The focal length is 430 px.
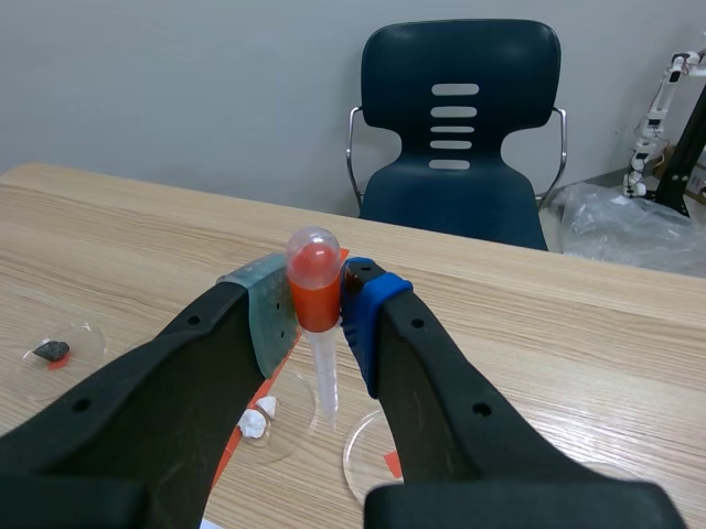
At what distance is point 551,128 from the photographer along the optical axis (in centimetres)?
139.8

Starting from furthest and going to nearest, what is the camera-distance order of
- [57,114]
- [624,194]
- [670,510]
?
[624,194], [57,114], [670,510]

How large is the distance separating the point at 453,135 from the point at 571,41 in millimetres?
471

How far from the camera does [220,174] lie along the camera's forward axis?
1192mm

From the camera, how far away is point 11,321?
1.642 ft

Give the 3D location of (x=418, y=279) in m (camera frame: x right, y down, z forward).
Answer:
(0.068, 0.019, 0.502)

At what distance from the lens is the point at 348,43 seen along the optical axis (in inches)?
40.83

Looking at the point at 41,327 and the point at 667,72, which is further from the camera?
the point at 667,72

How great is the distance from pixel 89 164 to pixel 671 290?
4.008 ft

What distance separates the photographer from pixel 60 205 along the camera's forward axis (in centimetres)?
66.8

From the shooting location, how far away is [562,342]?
1.400 feet

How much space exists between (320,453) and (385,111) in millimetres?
864

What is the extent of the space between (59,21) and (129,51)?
0.412 feet

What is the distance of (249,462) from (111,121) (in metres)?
0.96

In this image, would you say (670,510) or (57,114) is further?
(57,114)

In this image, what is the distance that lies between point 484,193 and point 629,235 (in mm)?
704

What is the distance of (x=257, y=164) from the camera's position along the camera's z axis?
1.20 meters

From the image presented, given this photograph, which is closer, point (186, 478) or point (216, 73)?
point (186, 478)

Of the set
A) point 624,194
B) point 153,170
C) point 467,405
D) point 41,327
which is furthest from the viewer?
point 624,194

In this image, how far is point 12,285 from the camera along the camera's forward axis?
21.39 inches

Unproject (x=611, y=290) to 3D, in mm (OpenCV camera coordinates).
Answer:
(276, 30, 469)

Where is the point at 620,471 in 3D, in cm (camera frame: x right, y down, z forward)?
(20.6, 16.5, 33.7)

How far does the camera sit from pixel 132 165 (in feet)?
3.63
